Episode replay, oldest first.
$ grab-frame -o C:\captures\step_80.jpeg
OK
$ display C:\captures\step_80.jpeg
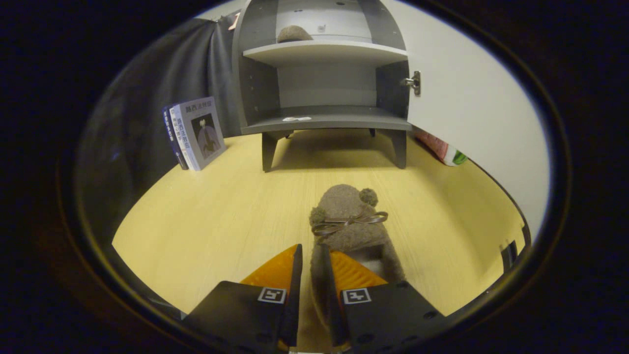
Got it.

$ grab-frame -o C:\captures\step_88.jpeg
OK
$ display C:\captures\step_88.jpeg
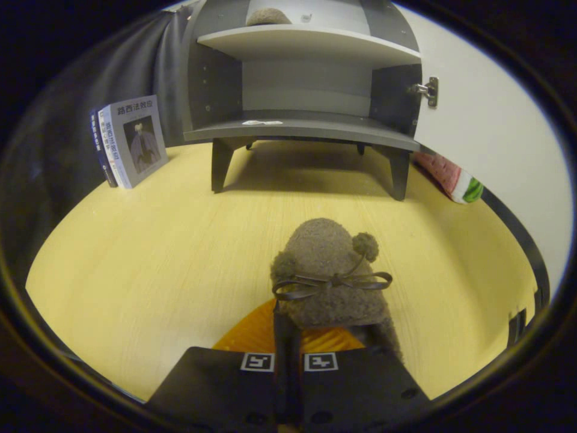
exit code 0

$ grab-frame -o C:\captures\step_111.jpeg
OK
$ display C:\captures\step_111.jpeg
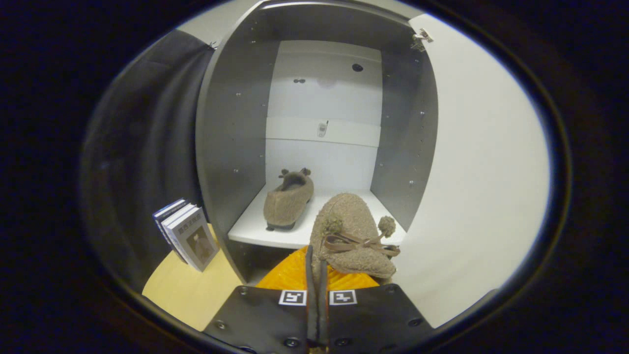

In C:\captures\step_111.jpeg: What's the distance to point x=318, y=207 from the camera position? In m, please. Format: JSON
{"value_m": 0.370}
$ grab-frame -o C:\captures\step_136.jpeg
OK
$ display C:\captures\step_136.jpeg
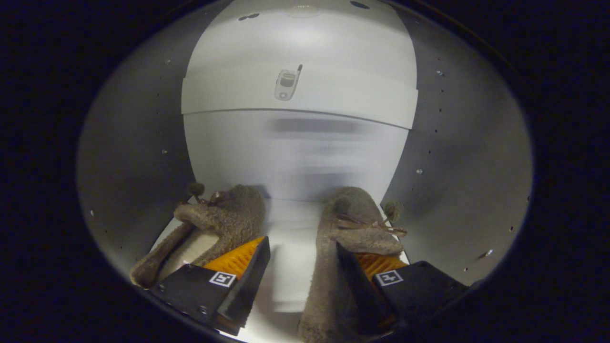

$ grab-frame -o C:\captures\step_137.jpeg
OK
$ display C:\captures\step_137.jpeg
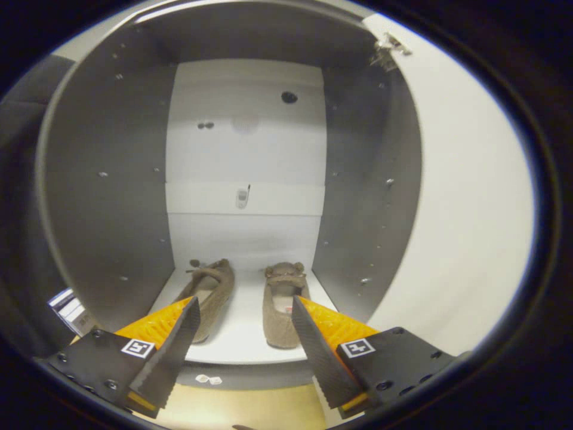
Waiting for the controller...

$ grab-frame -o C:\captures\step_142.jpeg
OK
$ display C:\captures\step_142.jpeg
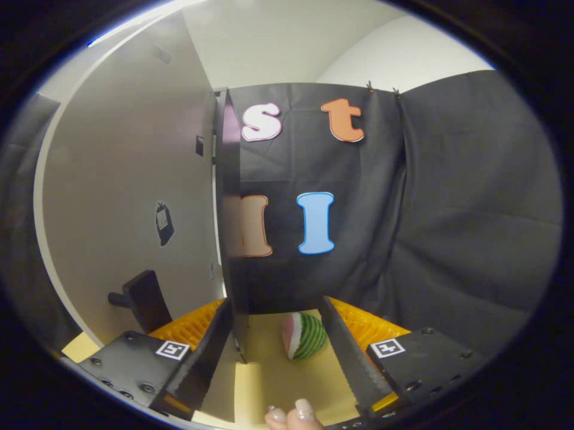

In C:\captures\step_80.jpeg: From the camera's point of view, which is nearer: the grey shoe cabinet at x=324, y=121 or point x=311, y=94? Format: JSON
{"value": "grey shoe cabinet at x=324, y=121"}
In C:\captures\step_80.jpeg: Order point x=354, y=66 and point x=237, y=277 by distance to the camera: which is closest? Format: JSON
{"value": "point x=237, y=277"}
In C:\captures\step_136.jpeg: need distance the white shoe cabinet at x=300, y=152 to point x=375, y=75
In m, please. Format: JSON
{"value_m": 0.161}
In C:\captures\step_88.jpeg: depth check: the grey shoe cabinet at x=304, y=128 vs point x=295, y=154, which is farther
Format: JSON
{"value": "point x=295, y=154"}
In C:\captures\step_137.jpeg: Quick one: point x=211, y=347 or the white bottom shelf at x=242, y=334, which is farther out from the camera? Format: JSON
{"value": "white bottom shelf at x=242, y=334"}
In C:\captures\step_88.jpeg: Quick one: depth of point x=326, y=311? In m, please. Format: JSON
{"value_m": 0.099}
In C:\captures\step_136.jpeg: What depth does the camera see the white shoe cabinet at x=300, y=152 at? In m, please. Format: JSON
{"value_m": 0.206}
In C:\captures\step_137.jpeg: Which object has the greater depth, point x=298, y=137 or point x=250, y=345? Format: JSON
{"value": "point x=298, y=137"}
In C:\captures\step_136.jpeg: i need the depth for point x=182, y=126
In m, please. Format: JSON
{"value_m": 0.173}
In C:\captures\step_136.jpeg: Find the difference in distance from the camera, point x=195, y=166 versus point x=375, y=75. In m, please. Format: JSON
{"value_m": 0.075}
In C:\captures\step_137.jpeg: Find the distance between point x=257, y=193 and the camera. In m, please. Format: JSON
{"value_m": 0.404}
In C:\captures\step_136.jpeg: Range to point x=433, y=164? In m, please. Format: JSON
{"value_m": 0.134}
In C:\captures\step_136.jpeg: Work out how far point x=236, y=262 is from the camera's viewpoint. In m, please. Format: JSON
{"value_m": 0.087}
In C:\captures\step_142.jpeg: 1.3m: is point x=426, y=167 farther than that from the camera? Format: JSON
{"value": false}
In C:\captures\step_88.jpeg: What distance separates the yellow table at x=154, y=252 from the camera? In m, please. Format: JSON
{"value_m": 0.212}
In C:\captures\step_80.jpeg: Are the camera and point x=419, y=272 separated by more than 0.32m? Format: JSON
{"value": false}
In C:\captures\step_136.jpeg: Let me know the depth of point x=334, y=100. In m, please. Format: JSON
{"value_m": 0.167}
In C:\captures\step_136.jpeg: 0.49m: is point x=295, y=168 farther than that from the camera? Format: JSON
{"value": false}
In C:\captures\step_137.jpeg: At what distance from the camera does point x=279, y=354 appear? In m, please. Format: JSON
{"value_m": 0.206}
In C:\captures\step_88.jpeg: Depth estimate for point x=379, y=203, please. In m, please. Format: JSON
{"value_m": 0.313}
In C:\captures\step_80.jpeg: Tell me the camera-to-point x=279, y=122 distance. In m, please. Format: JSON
{"value_m": 0.299}
